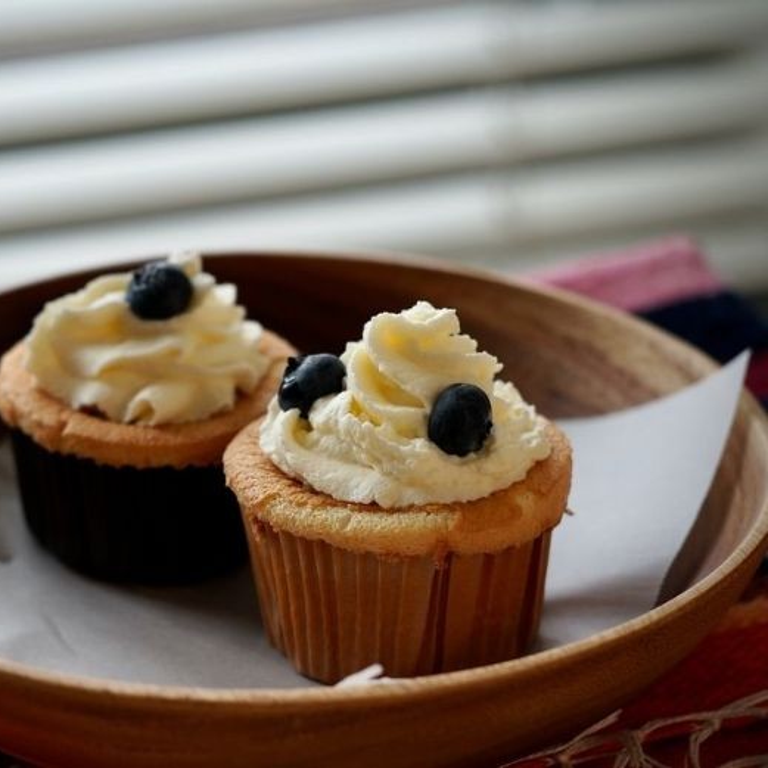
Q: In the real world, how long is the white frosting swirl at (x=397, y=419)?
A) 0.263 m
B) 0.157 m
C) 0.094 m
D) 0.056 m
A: D) 0.056 m
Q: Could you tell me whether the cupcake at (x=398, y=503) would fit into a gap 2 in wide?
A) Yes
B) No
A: B) No
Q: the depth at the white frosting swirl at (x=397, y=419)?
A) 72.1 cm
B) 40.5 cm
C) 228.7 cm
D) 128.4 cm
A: B) 40.5 cm
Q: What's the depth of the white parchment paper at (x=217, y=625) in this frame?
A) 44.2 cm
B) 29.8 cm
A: A) 44.2 cm
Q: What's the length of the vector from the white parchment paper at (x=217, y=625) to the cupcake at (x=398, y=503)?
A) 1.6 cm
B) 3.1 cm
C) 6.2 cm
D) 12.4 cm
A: C) 6.2 cm
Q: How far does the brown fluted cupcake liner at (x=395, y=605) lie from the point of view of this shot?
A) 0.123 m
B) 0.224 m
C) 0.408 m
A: C) 0.408 m
